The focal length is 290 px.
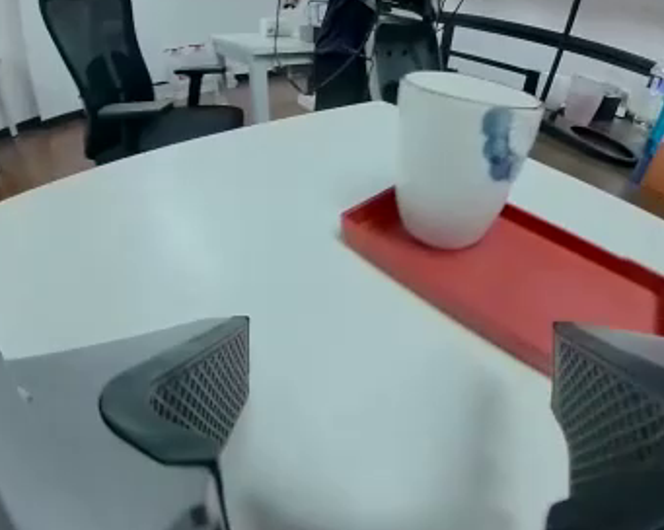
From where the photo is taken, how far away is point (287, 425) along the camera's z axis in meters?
0.116

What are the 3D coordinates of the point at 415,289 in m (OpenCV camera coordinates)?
(0.044, 0.014, 0.156)

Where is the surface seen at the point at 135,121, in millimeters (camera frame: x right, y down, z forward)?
(-618, -388, 773)

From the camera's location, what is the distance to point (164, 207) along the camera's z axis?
208 millimetres

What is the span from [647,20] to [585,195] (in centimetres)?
575.9

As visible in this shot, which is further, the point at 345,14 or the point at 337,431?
the point at 345,14

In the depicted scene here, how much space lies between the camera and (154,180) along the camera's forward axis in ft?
0.764

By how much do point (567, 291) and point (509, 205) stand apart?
0.075 meters

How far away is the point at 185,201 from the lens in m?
0.213

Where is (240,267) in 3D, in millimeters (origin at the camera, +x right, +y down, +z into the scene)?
(-52, 3, 171)

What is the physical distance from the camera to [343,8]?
0.697 m

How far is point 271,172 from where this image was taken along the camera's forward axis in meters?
0.243

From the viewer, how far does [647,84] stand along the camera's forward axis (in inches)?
16.23

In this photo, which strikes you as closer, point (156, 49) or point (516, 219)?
point (516, 219)

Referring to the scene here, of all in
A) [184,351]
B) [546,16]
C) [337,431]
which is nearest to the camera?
[184,351]

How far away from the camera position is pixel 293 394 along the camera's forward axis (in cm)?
12.4

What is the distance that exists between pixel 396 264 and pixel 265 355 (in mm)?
79

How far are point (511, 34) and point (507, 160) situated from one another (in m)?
1.544

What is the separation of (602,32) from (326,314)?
589.0 centimetres

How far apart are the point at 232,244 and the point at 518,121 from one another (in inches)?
6.79

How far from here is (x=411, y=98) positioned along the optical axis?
0.124 m

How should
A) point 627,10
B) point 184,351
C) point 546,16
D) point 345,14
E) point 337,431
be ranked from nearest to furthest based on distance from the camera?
point 184,351 → point 337,431 → point 345,14 → point 627,10 → point 546,16
